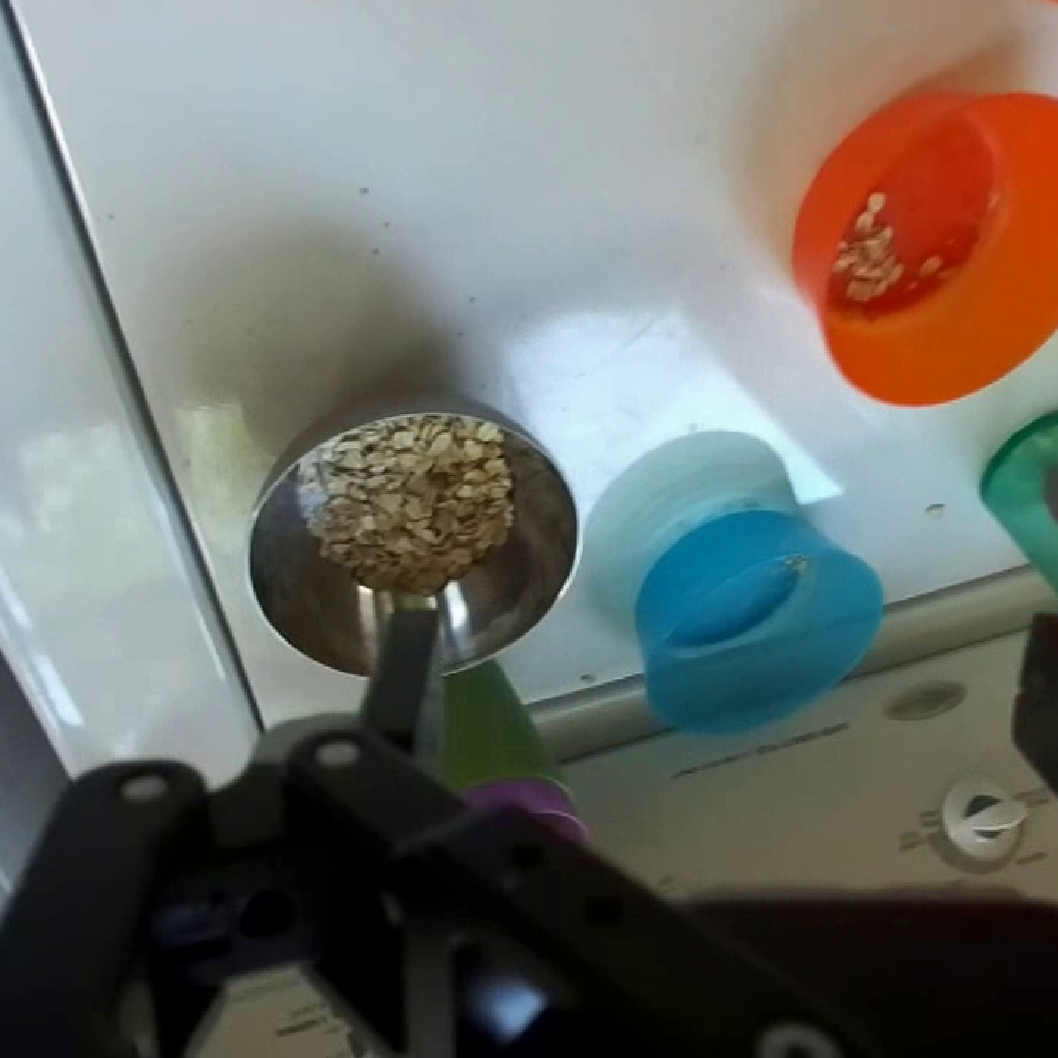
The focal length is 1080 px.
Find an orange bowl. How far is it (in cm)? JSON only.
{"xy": [1021, 278], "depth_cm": 42.1}
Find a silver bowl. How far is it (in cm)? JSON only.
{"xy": [537, 535], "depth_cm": 41.7}
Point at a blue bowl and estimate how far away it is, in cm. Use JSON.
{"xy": [758, 634], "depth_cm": 54.2}
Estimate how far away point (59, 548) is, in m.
0.42
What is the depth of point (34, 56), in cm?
31.9
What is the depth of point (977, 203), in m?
0.42
